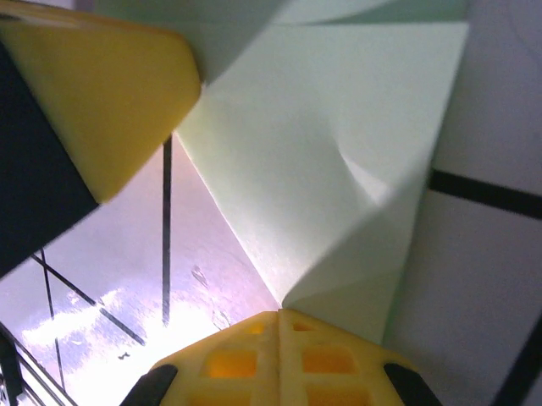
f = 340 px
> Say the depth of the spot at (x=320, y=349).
7.0 cm.
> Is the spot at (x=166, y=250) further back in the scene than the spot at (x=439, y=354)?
Yes.
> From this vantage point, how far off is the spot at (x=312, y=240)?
8.2 cm.
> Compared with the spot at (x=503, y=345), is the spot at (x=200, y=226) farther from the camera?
Yes.
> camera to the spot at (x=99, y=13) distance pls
10.4 cm.
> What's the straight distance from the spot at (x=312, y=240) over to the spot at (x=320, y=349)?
2.5 cm.
